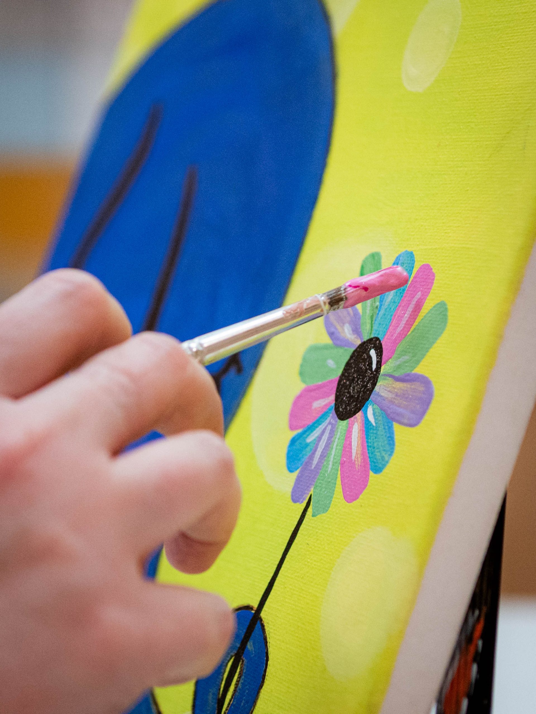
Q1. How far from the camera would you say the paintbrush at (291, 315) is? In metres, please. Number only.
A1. 0.233

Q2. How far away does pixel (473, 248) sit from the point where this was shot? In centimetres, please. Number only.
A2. 23.7

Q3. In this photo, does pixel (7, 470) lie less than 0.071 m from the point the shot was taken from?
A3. nope

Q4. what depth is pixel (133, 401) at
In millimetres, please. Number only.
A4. 186

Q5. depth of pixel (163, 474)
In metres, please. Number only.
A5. 0.183

